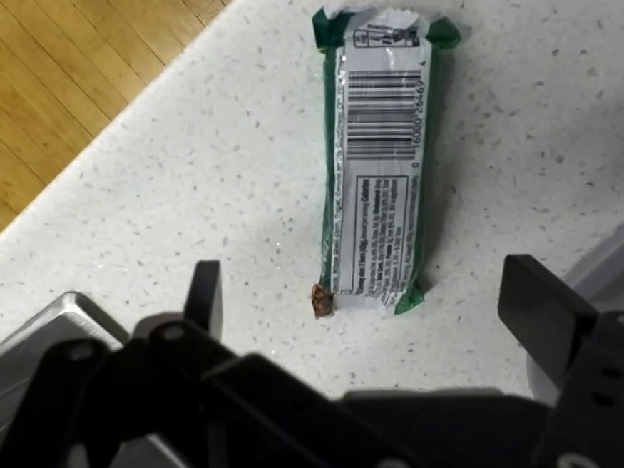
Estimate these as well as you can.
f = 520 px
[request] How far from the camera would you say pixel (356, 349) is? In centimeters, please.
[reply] 25.7 cm
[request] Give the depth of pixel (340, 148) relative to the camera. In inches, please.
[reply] 7.6 in
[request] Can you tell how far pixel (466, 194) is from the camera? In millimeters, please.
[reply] 224 mm
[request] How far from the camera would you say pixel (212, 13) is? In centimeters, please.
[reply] 100.1 cm
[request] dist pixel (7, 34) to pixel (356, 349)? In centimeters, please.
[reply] 112.4 cm
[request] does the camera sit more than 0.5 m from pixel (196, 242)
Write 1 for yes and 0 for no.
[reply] 0
